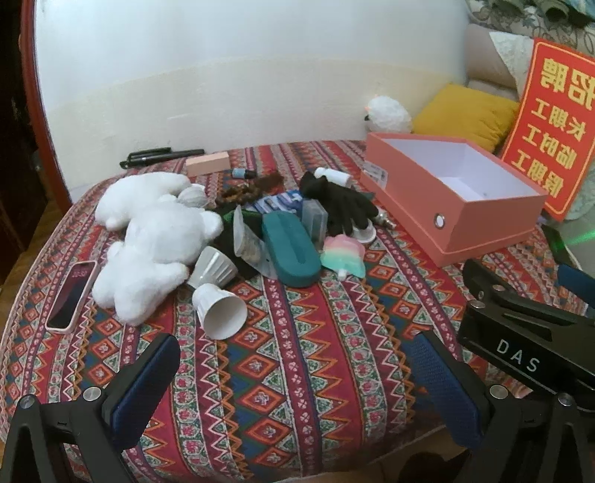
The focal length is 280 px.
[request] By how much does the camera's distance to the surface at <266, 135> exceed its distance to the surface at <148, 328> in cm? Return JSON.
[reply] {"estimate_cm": 57.7}
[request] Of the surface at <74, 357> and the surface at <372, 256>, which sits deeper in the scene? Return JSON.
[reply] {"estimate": "surface at <372, 256>"}
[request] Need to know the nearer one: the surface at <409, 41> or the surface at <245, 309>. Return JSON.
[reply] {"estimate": "surface at <245, 309>"}
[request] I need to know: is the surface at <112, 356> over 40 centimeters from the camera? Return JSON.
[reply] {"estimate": false}
